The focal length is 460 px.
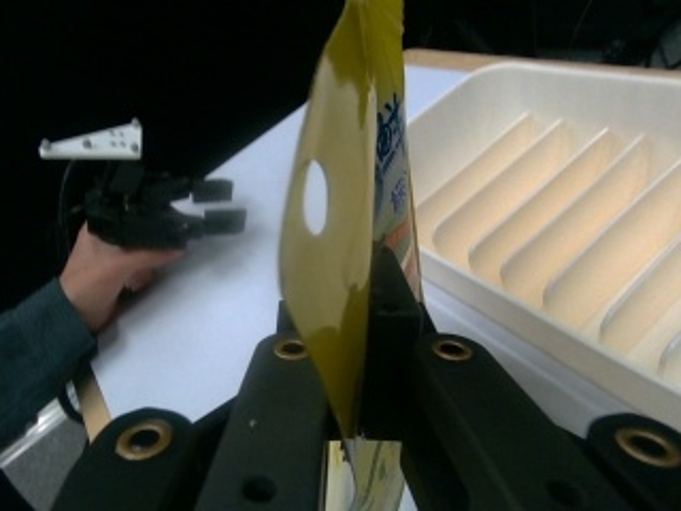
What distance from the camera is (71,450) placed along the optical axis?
45.36 inches

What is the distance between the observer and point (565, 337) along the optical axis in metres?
0.236

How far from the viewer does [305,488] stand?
0.158 ft

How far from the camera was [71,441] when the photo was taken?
46.08 inches

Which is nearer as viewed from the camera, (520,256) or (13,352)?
(520,256)

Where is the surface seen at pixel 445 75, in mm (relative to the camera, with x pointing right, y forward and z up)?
(122, 555, 211)

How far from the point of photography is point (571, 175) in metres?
0.294

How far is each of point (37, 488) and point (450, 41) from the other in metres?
1.789

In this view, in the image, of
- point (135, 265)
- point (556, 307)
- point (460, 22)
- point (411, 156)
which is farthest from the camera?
point (460, 22)

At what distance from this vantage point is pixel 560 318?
0.842 feet

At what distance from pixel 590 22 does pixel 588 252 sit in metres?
1.682

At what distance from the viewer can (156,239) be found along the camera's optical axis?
37.8 cm

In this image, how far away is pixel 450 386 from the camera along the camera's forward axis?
0.067 meters

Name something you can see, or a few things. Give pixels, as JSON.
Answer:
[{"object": "yellow pouch", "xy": [343, 201]}]

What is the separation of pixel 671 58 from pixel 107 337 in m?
1.798

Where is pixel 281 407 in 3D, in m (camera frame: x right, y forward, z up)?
(-0.008, 0.061, -0.020)

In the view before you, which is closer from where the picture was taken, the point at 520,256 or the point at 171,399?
the point at 520,256

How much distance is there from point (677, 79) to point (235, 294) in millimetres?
335
